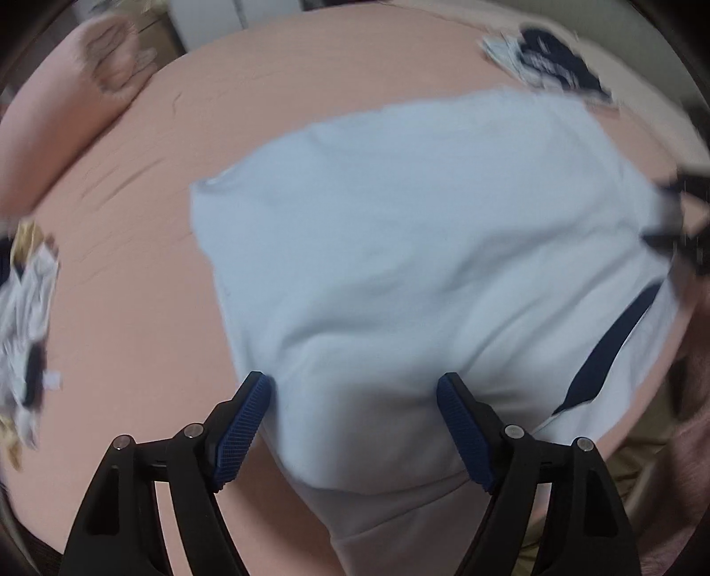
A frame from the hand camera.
- camera range to the surface at (x=459, y=408): 87 millimetres
- depth reading for the peach bed sheet at pixel (x=133, y=231): 188 millimetres
- sensor-to-pale blue shirt at pixel (x=422, y=222) distance: 137 millimetres
- the surface at (x=327, y=465) depth: 109 millimetres
- the surface at (x=411, y=230) observed depth: 136 millimetres
- camera range to the surface at (x=427, y=341): 122 millimetres
